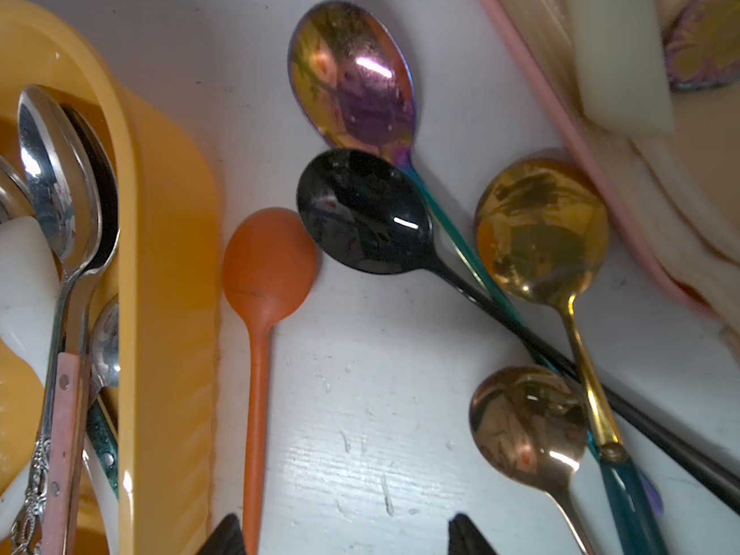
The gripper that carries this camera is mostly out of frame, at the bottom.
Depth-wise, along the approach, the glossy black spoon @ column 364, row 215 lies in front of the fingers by 7.0 cm.
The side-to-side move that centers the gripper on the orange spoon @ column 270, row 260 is 2.8 cm to the left.
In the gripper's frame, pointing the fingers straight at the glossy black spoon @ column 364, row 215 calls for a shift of 0.8 cm to the right and 5.8 cm up.
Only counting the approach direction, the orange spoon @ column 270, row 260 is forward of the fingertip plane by 8.2 cm.
